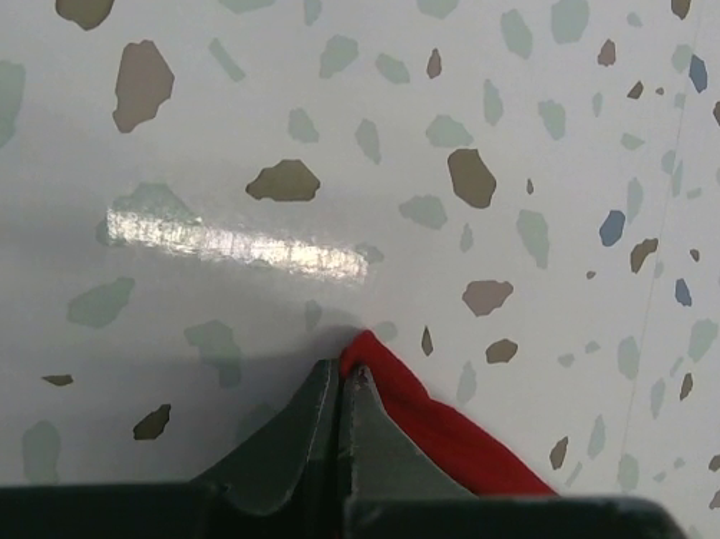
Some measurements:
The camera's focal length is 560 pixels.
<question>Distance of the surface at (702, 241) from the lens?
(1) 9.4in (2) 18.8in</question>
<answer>1</answer>
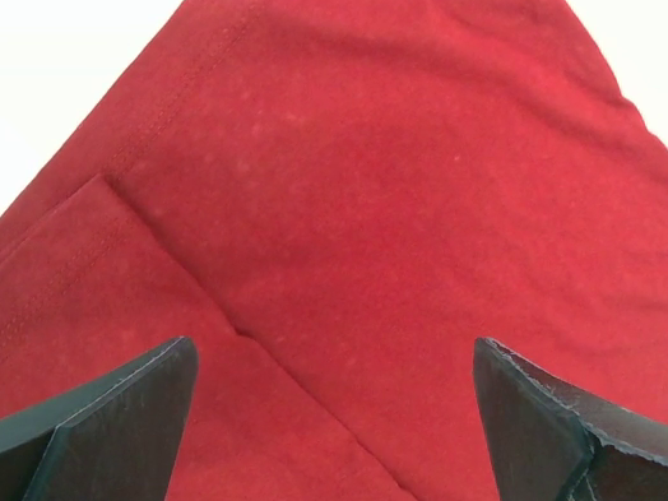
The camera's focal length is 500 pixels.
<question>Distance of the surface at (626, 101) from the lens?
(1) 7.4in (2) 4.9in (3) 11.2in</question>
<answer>3</answer>
